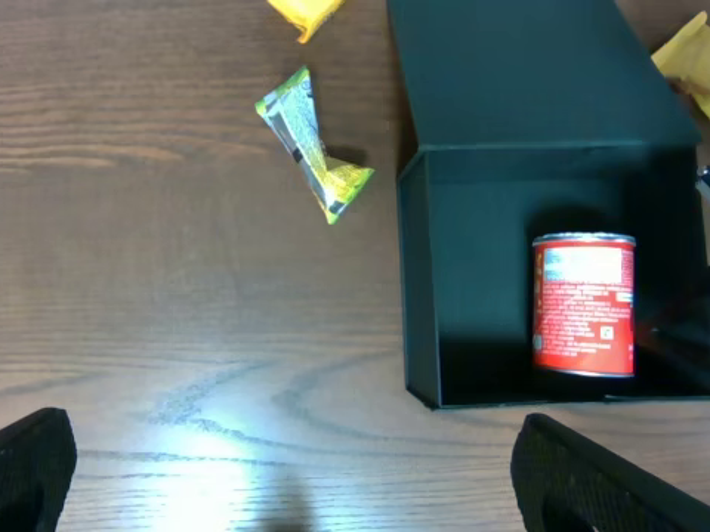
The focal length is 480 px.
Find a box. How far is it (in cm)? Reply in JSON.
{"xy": [558, 138], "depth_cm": 33.4}
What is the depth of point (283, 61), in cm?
42.8
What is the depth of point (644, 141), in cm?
33.1
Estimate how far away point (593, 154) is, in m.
0.346
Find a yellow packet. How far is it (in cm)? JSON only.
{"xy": [695, 61], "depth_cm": 39.5}
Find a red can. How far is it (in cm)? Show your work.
Location: (585, 275)
Edge pixels: (583, 234), (583, 374)
Size in pixels = 374 − 234 = 140 px
True size ≈ 10.0 cm
Distance = focal length × true size ÷ size in pixels = 480 × 10.0 ÷ 140 = 34.3 cm
